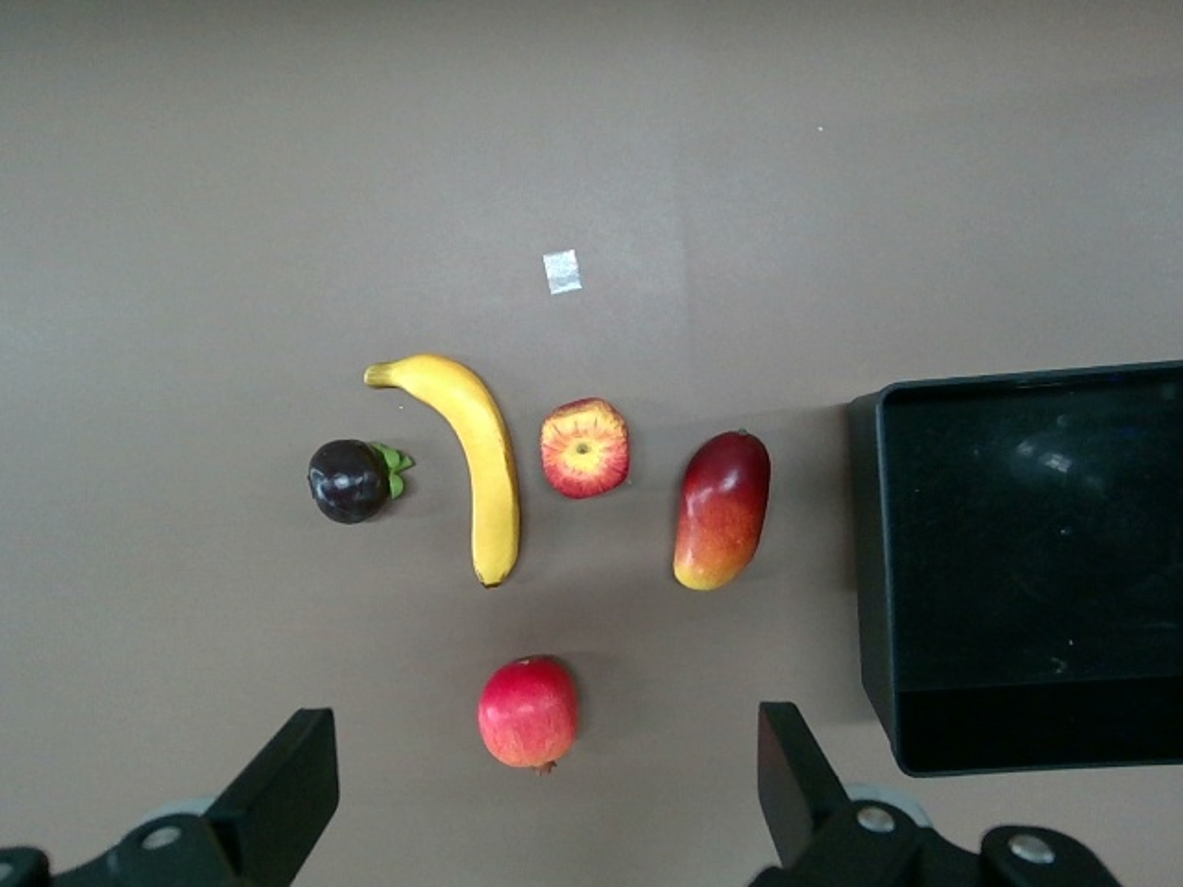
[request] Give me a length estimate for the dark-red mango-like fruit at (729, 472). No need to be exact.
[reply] About 12 cm.
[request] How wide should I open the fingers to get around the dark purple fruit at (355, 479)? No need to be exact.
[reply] About 6 cm across.
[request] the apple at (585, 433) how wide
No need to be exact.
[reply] Probably around 6 cm.
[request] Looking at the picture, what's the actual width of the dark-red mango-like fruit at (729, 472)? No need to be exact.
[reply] roughly 6 cm
